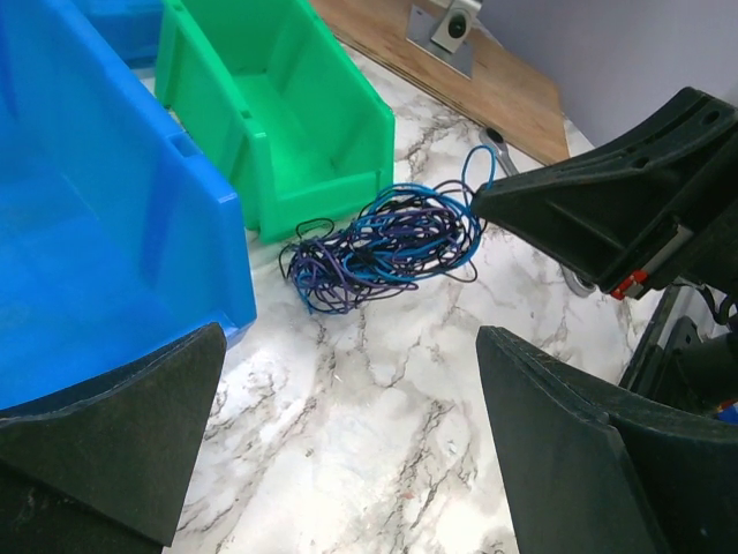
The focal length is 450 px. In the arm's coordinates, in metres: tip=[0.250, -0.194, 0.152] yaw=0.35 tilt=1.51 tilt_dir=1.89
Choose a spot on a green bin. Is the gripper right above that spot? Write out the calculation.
Green bin: at (268, 92)
Going straight down, the gripper lands at: (249, 446)
Gap right in the picture ≈ -0.034 m, after correcting for the viewing angle (in raw pixels, the point is right of the landing spot)
Gap up in the picture ≈ 0.294 m
Picture right, in the arm's axes = (cos(yaw), sin(yaw)) = (cos(0.35), sin(0.35)) = (0.939, 0.343)
Picture up, in the arm's axes = (-sin(yaw), cos(yaw)) = (-0.343, 0.939)
Move = gap right * picture right + gap up * picture up = -0.034 * (0.939, 0.343) + 0.294 * (-0.343, 0.939) = (-0.133, 0.264) m
Target = tip + move = (0.250, -0.194) + (-0.133, 0.264) = (0.117, 0.070) m
Distance to move = sqrt((-0.133)^2 + 0.264^2) = 0.296 m
Lined up (within 0.02 m)? 0.296 >= 0.02, so no
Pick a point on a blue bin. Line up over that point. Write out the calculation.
Blue bin: at (123, 254)
Going straight down, the gripper lands at: (249, 446)
Gap right in the picture ≈ -0.091 m
Gap up in the picture ≈ 0.094 m
Picture right, in the arm's axes = (cos(yaw), sin(yaw)) = (cos(0.35), sin(0.35)) = (0.939, 0.343)
Picture up, in the arm's axes = (-sin(yaw), cos(yaw)) = (-0.343, 0.939)
Move = gap right * picture right + gap up * picture up = -0.091 * (0.939, 0.343) + 0.094 * (-0.343, 0.939) = (-0.118, 0.057) m
Target = tip + move = (0.250, -0.194) + (-0.118, 0.057) = (0.132, -0.137) m
Distance to move = sqrt((-0.118)^2 + 0.057^2) = 0.131 m
Already lined up (within 0.02 m)? 0.131 >= 0.02, so no
